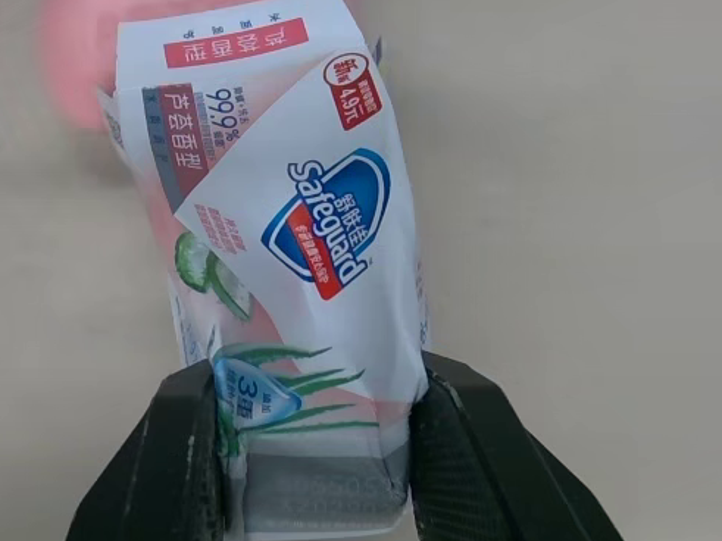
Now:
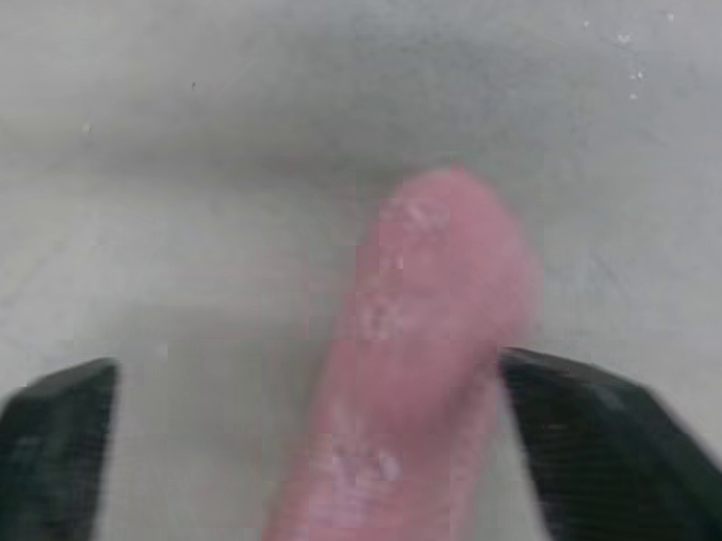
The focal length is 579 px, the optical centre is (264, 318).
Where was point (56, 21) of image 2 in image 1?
out of view
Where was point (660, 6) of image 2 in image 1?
out of view
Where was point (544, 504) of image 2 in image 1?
on the gripper
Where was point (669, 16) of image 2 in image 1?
out of view
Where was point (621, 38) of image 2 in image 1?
out of view
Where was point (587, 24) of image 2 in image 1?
out of view
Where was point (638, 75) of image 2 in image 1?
out of view
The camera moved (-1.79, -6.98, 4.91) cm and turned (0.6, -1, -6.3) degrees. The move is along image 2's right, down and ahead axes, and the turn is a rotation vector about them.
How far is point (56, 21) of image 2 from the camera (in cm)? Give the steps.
Same point in image 1: out of view, so can't triangulate
Estimated depth ≈ 11.8 cm
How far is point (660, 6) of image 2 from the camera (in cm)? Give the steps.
Same point in image 1: out of view, so can't triangulate
Estimated depth ≈ 12.7 cm
